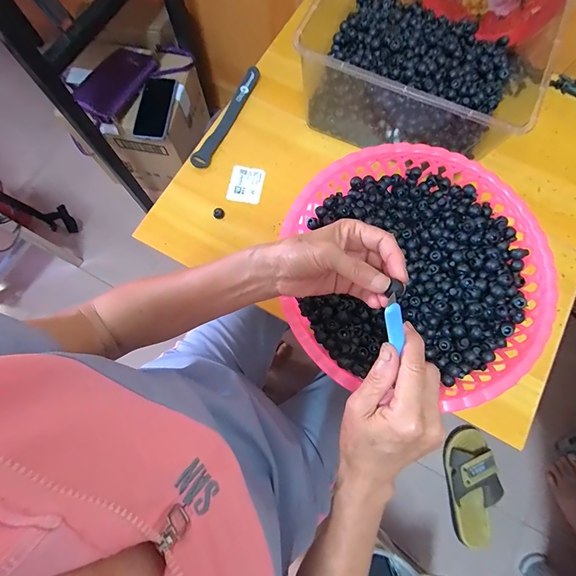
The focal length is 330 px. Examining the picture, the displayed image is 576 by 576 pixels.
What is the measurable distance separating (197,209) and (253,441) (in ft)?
1.065

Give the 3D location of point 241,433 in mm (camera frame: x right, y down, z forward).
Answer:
(-49, 153, 350)

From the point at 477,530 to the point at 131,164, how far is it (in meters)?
1.327

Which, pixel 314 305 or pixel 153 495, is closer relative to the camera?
pixel 153 495

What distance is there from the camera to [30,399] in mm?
188

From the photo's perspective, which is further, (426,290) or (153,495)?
(426,290)

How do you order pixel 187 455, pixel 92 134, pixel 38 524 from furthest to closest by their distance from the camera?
pixel 92 134 > pixel 187 455 > pixel 38 524

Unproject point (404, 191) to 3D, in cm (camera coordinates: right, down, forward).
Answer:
(15.3, -12.6, 43.4)

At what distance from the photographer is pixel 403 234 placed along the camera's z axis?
1.390ft

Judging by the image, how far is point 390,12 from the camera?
0.531 metres

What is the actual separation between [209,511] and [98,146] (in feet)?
3.794

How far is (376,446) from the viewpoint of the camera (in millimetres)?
248

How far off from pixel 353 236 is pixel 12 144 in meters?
1.424

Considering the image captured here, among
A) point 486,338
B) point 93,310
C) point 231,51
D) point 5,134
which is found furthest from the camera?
point 5,134

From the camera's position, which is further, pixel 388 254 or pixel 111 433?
pixel 388 254

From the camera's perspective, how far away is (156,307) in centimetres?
32.3

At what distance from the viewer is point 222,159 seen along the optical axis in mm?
521

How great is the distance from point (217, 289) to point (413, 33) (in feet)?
1.600

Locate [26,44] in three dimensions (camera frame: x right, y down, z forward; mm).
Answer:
(-581, -540, 736)

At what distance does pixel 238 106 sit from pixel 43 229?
0.834 metres

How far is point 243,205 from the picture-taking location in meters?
0.500

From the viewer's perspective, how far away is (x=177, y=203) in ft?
1.614

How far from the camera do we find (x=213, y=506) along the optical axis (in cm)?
23.1
